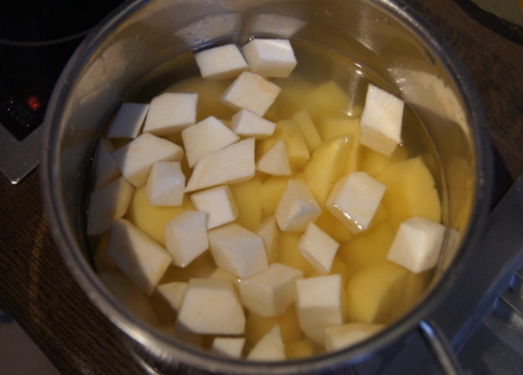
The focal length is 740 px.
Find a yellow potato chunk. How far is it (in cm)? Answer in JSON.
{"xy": [409, 192], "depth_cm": 34.6}
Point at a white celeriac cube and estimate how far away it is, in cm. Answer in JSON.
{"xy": [137, 255], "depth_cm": 31.9}
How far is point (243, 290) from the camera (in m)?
0.32
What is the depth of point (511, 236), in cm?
35.2
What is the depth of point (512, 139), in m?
0.36
